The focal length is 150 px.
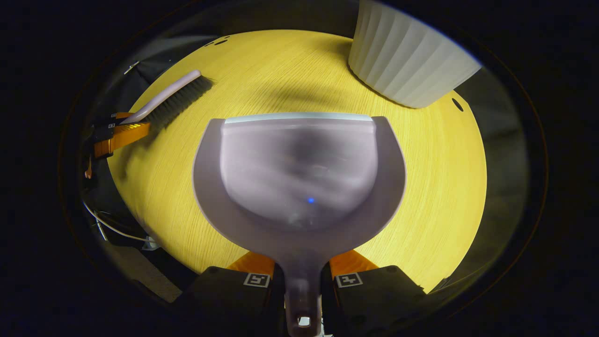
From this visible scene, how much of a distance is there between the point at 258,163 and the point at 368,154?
0.399ft

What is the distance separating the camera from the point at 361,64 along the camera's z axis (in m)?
0.165

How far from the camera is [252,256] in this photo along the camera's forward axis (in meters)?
0.097

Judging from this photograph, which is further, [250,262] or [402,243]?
[402,243]

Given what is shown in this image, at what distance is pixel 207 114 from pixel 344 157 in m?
0.225

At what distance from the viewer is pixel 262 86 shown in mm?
211

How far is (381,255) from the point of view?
153mm

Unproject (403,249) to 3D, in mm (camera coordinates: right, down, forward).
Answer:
(151, 129, 152)

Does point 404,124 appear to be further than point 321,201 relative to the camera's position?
Yes

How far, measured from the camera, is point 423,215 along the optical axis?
0.534 ft

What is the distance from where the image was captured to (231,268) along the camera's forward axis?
74 millimetres

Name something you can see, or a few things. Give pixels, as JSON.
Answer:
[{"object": "garbage bin", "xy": [406, 61]}, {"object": "broom", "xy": [173, 96]}, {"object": "desktop", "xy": [434, 187]}]

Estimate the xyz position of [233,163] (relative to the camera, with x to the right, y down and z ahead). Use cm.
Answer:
(-7.6, -1.1, 15.7)

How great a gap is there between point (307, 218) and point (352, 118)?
0.133 metres

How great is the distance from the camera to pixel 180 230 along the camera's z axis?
0.504 ft

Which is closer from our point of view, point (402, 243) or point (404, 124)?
point (402, 243)

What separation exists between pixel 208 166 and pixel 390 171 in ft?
0.607

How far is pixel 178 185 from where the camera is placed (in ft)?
0.553
